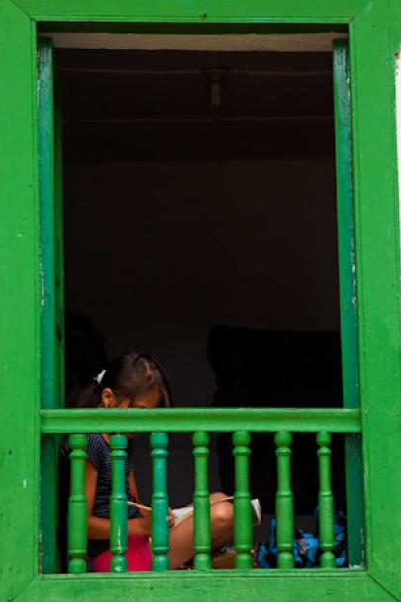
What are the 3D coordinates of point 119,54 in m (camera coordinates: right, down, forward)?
(-0.36, -1.11, 5.77)

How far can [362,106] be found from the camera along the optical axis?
4219 mm

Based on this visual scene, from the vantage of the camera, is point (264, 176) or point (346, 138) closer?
point (346, 138)

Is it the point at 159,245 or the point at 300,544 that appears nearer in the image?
the point at 300,544

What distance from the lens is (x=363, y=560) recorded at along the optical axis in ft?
13.5

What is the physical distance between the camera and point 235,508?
412 cm

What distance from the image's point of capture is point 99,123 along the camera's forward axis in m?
6.90

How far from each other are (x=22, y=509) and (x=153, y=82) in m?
2.83

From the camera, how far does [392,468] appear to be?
13.4ft

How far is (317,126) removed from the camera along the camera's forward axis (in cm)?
695

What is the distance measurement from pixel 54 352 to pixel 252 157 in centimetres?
351

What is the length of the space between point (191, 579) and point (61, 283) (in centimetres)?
112

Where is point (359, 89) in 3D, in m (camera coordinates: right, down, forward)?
(0.52, -0.70, 4.23)

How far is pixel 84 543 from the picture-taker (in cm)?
407

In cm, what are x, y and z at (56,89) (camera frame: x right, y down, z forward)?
(-50, -73, 447)

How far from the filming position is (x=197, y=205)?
298 inches

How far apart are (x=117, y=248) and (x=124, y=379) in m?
3.10

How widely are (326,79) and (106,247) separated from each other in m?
1.95

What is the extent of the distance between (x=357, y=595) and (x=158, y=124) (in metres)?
3.52

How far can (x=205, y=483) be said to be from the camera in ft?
13.5

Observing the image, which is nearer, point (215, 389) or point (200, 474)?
point (200, 474)
